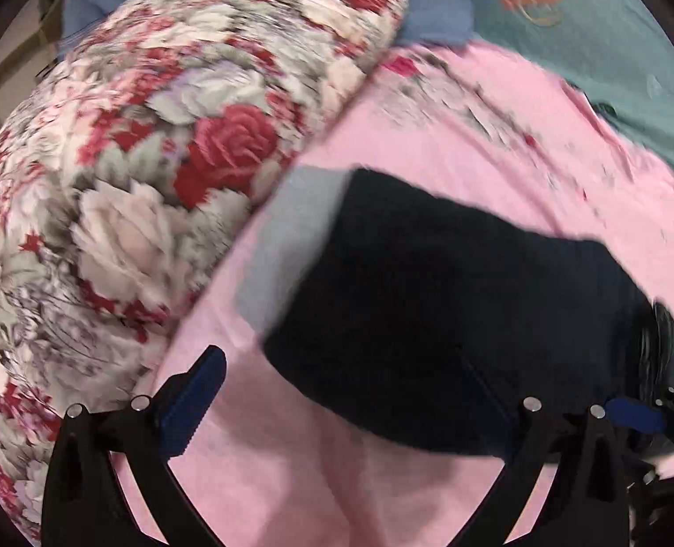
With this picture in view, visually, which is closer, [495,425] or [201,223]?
[495,425]

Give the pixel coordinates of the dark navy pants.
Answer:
[446,307]

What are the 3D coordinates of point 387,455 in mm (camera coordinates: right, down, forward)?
(28, 101, 123)

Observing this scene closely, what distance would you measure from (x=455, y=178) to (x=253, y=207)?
16.8 centimetres

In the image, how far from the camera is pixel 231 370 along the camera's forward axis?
14.6 cm

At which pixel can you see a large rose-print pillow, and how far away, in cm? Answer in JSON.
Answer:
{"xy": [128, 201], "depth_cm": 10.2}

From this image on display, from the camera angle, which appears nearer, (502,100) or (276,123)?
(276,123)

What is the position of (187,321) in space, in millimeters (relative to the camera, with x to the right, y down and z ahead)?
(-98, 32, 157)

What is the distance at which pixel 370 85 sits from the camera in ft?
0.91

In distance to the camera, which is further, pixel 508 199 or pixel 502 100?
pixel 502 100

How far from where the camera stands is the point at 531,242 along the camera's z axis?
0.15m

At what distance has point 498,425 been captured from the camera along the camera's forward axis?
0.06 m

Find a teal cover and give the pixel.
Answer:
[600,55]

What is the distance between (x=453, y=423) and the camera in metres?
0.12

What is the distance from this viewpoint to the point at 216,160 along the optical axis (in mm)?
135

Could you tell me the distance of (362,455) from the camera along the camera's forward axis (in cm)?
12.3

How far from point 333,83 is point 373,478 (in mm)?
295

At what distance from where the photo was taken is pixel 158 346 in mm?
136

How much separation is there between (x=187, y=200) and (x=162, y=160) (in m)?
0.03

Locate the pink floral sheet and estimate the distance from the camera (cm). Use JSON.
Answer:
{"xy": [290, 496], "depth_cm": 11.0}

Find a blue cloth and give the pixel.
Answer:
(436, 16)

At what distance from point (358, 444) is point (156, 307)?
0.13 metres
